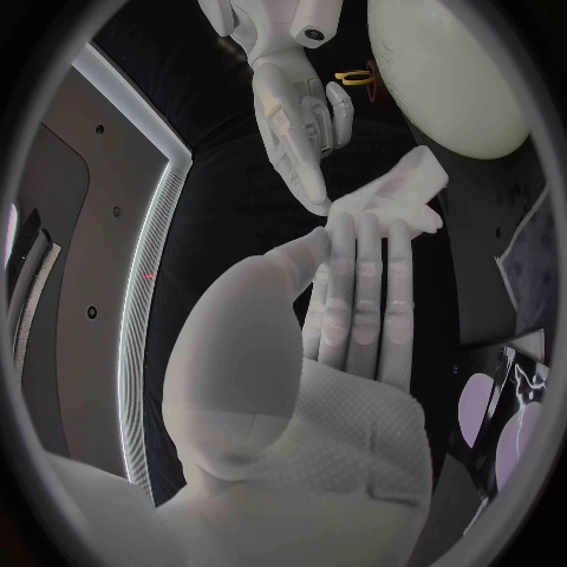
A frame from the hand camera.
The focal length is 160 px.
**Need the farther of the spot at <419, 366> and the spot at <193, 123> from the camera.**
spot at <193, 123>

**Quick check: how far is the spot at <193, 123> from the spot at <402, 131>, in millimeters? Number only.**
1557

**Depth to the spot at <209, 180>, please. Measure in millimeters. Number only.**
1035

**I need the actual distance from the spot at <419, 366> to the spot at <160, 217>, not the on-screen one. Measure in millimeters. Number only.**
1761

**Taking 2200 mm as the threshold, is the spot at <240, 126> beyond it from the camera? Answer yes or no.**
no

